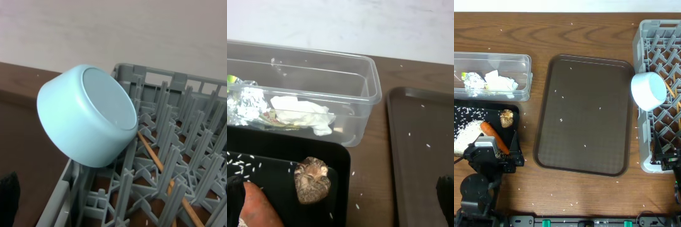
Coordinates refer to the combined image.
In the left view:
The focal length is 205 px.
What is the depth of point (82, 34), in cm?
56.0
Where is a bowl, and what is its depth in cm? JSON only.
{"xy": [87, 117], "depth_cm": 18.1}
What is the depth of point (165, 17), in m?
0.516
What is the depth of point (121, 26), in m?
0.538
